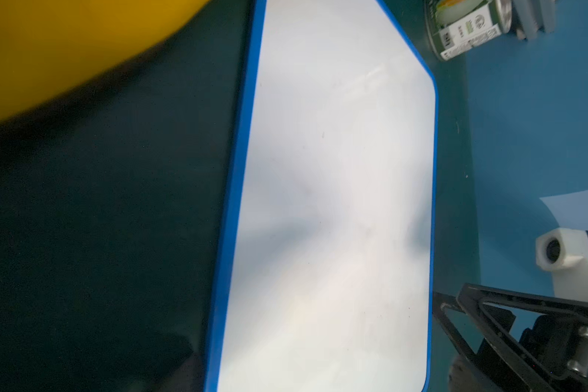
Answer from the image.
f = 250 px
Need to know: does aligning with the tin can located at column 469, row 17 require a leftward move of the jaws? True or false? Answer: False
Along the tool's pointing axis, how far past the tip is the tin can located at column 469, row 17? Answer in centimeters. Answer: 23.0 centimeters
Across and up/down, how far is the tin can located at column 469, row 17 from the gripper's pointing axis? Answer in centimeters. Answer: Right 13.8 centimeters, then up 13.7 centimeters
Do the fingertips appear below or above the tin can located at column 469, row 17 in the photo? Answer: Below
